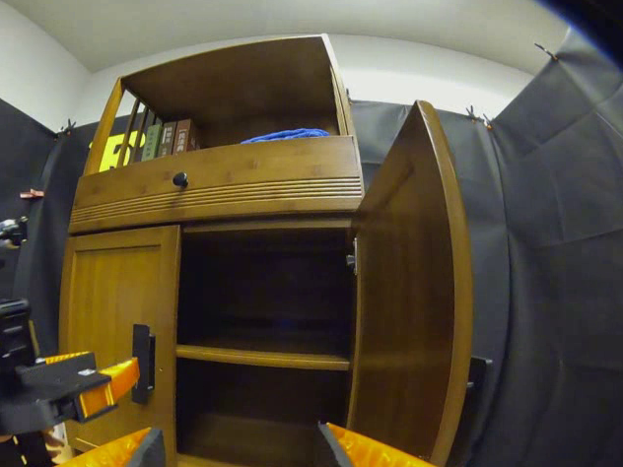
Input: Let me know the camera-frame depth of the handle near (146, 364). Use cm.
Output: Somewhere near 38.5 cm.
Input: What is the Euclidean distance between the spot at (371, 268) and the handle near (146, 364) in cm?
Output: approx 35.8 cm
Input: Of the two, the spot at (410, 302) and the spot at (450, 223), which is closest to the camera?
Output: The nearer one is the spot at (450, 223).
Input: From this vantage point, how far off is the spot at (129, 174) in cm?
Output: 53.1 cm, roughly.
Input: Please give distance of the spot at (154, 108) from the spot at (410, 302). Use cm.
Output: Just about 100.8 cm.
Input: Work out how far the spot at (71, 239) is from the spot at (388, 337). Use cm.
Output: approx 59.3 cm
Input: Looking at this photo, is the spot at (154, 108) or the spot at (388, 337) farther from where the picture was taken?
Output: The spot at (154, 108) is the farther one.
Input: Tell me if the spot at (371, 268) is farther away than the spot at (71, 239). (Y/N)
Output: N
